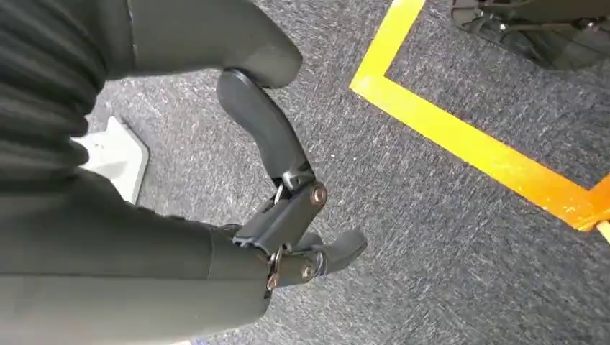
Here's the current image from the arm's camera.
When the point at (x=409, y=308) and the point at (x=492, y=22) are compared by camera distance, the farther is the point at (x=409, y=308).
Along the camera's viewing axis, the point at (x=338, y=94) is 0.656 m out.
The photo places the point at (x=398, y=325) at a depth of 0.666 m.
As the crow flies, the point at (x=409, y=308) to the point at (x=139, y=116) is 1.019 m.
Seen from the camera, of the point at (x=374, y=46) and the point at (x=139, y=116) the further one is the point at (x=139, y=116).
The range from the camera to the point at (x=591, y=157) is 0.453 m.
